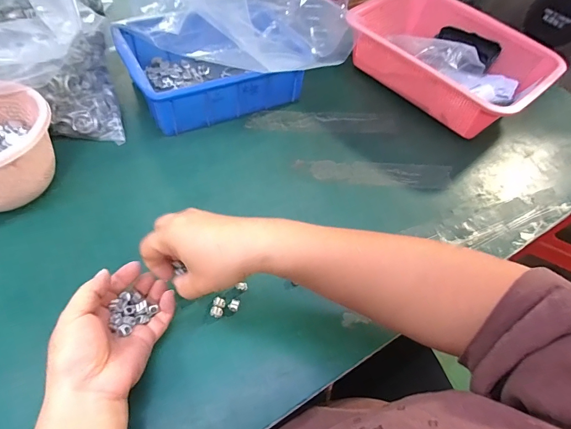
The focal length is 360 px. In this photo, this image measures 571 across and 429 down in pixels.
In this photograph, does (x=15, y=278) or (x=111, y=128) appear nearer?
(x=15, y=278)

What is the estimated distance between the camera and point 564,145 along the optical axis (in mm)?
592

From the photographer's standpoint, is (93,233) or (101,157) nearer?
(93,233)

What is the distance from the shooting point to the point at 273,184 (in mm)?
467

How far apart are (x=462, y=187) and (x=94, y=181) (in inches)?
19.42

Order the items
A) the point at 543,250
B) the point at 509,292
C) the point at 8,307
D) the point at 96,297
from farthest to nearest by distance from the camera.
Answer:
1. the point at 543,250
2. the point at 8,307
3. the point at 96,297
4. the point at 509,292

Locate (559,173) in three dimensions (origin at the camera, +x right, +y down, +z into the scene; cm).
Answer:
(40.6, -6.0, 54.7)

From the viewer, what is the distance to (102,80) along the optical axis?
19.71 inches

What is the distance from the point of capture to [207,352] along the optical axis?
0.33 m

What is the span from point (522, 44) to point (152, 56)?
1.884 feet

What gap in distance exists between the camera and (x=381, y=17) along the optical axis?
2.066ft

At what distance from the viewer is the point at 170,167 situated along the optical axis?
18.28 inches

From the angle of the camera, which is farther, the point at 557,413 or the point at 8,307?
the point at 8,307

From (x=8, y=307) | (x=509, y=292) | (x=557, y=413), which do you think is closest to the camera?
(x=557, y=413)

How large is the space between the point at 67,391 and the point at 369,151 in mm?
452

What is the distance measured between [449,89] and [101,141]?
48.4 cm

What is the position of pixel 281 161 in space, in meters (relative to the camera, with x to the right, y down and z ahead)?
(-0.006, -0.072, 0.495)

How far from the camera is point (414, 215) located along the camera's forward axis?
18.61 inches

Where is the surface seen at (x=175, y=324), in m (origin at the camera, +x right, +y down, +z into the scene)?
(-0.110, 0.110, 0.348)

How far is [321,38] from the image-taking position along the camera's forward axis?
61.3 cm

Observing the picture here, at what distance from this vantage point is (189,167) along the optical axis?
1.524 feet

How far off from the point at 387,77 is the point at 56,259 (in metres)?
0.54
